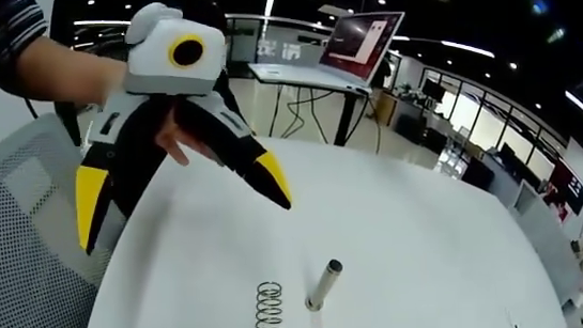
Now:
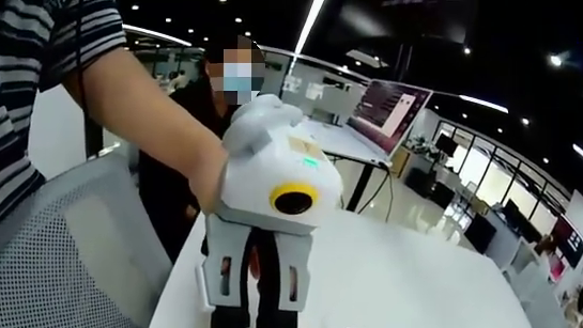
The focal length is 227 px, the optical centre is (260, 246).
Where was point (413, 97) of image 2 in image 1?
[384, 22]
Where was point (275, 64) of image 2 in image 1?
[247, 31]
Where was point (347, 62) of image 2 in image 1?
[320, 18]
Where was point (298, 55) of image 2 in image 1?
[269, 17]
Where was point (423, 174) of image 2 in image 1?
[412, 121]
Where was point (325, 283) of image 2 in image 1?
[305, 214]
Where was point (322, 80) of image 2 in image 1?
[297, 39]
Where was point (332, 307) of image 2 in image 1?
[315, 240]
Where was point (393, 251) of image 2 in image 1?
[386, 181]
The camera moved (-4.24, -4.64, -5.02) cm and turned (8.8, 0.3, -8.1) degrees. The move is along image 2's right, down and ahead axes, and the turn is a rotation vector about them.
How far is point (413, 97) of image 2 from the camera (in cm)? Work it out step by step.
Match in image 1: (384, 22)
Lens distortion: too large to triangulate
Depth ~ 40.0 cm
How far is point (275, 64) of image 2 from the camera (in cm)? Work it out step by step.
Match in image 1: (247, 31)
Lens distortion: too large to triangulate
Depth ~ 396.3 cm
